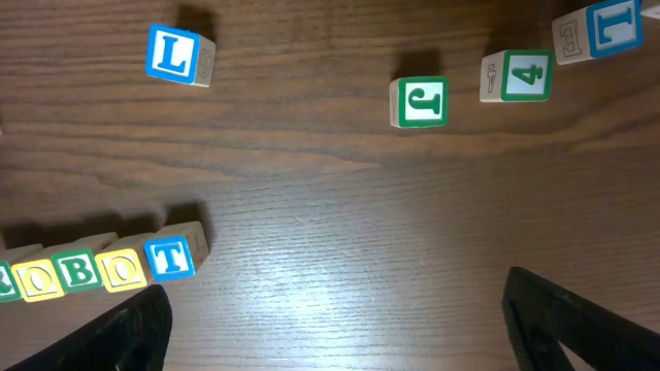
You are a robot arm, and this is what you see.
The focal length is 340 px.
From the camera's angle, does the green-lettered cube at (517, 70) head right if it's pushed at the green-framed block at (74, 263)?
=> no
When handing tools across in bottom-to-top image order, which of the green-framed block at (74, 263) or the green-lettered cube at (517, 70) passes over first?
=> the green-framed block
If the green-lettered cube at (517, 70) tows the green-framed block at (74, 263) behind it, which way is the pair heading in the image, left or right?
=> right
